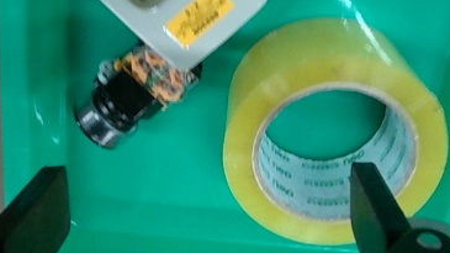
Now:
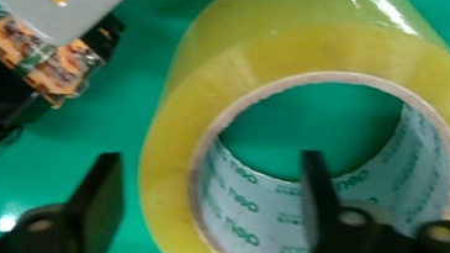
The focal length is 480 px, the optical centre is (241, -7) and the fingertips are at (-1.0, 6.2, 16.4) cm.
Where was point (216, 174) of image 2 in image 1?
[264, 153]
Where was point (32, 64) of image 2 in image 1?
[154, 82]
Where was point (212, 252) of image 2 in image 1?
[267, 197]
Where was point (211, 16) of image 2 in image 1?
[261, 50]
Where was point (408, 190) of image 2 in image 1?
[388, 160]
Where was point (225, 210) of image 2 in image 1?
[271, 174]
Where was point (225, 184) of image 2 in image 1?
[269, 159]
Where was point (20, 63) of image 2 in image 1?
[147, 81]
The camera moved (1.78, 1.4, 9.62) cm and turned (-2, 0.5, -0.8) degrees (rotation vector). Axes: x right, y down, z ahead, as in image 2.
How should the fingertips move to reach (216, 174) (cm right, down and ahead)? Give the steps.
Same point in image 1: (264, 153)
Lens distortion: small
Corrected for the turn = (264, 153) rotated by (2, -0.5, 0.8) degrees = (257, 135)
Disparity in x = 257 − 216 = 41 px
Pixels from centre = 257 − 241 = 16 px
Depth = (focal length × move right − pixels from centre × move ahead) ÷ disparity = (480 × 1.78 − 16 × 9.62) ÷ 41 = (854.4 − 153.92) ÷ 41 = 700.48 ÷ 41 = 17.1 cm
Right of the camera = (x − centre x) × depth ÷ focal length = (216 − 241) × 17.1 ÷ 480 = -0.9 cm
Down from the camera = (y − centre y) × depth ÷ focal length = (174 − (-7)) × 17.1 ÷ 480 = 6.4 cm
From the fingertips = (right, down, depth) − fingertips = (-0.9, 6.4, 17.1) − (-1.0, 6.2, 16.4) = (0.1, 0.2, 0.7) cm
If I closed now, would that point be between the fingertips? maybe
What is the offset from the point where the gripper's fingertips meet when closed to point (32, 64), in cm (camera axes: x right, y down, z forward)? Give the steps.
Same point in image 1: (154, 82)
Lens distortion: small
Corrected for the turn = (154, 82) rotated by (2, -0.5, 0.8) degrees = (149, 64)
Disparity in x = 149 − 32 = 117 px
Pixels from centre = 149 − 241 = -92 px
Depth = (focal length × move right − pixels from centre × move ahead) ÷ disparity = (480 × 1.78 − (-92) × 9.62) ÷ 117 = (854.4 − (-885.04)) ÷ 117 = 1739.44 ÷ 117 = 14.9 cm
Right of the camera = (x − centre x) × depth ÷ focal length = (32 − 241) × 14.9 ÷ 480 = -6.5 cm
Down from the camera = (y − centre y) × depth ÷ focal length = (64 − (-7)) × 14.9 ÷ 480 = 2.2 cm
From the fingertips = (right, down, depth) − fingertips = (-6.5, 2.2, 14.9) − (-1.0, 6.2, 16.4) = (-5.5, -4.0, -1.5) cm
If I closed now, would that point be between the fingertips? no
